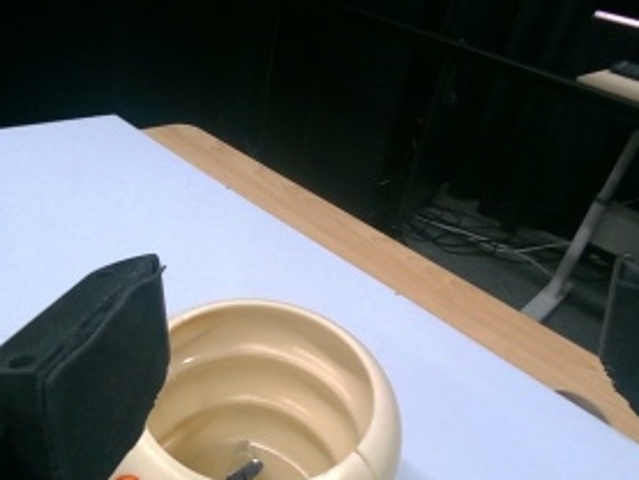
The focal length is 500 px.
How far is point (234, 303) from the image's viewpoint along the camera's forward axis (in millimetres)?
199

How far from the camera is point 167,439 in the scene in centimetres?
21.4

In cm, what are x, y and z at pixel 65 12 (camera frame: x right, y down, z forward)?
(-48.8, -43.8, 98.2)

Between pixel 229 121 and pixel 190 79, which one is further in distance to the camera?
pixel 229 121

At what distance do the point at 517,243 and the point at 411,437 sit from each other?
1935 mm

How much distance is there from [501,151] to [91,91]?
5.003 ft

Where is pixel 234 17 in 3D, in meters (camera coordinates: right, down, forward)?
(-0.228, -0.599, 1.360)

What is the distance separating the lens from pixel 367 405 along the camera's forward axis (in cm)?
18.3

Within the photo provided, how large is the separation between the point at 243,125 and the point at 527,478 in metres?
1.47

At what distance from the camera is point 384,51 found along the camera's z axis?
146.5 centimetres

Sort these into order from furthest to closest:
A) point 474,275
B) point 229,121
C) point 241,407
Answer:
point 474,275 → point 229,121 → point 241,407

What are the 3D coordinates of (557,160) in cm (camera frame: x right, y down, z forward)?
(91.5, -30.6, 189.3)

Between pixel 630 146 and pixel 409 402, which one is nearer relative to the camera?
pixel 409 402

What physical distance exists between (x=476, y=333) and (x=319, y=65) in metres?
1.33

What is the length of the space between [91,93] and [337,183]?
33.43 inches

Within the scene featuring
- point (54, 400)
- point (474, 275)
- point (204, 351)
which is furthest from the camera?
point (474, 275)

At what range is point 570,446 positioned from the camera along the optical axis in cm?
29.8

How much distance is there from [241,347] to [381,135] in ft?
4.72

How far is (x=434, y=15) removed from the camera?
1473mm

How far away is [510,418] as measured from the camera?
1.011ft

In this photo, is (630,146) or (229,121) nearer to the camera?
(630,146)

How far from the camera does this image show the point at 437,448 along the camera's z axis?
28.0cm

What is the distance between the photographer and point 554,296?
5.473ft
